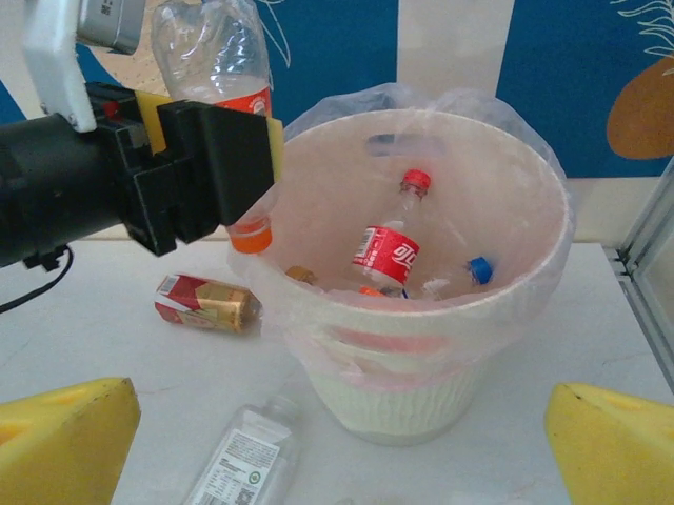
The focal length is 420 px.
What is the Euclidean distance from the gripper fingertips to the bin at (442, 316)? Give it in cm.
17.5
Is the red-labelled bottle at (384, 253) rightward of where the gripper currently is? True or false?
true
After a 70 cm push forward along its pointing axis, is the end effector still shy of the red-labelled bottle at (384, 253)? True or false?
false
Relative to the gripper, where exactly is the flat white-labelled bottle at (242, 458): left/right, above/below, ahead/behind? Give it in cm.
left: 10.3, down: 32.6, forward: 22.7
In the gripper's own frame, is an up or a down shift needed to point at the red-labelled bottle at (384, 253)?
down
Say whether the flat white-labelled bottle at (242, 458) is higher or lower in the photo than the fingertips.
lower
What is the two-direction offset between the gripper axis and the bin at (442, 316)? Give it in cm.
right: 6.4, down: 7.8
